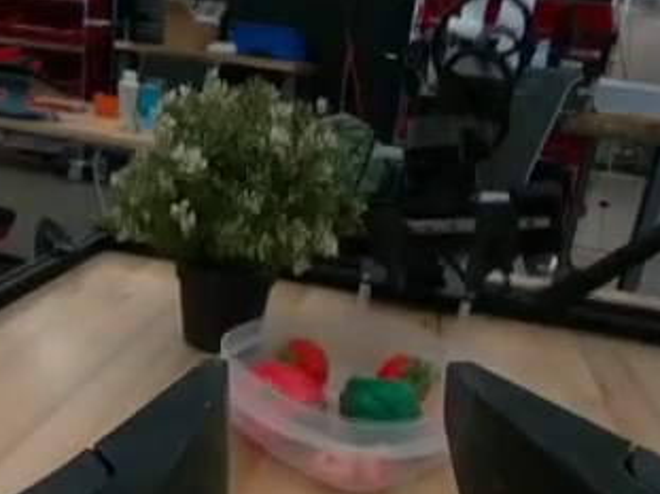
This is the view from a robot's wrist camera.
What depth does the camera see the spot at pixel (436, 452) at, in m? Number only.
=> 0.407
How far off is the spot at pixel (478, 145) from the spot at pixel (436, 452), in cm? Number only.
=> 28.3
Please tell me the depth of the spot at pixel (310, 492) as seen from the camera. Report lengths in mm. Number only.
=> 404
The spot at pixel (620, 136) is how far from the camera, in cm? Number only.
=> 233.9
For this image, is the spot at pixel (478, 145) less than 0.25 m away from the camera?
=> No.
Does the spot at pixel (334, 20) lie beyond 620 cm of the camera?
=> No.
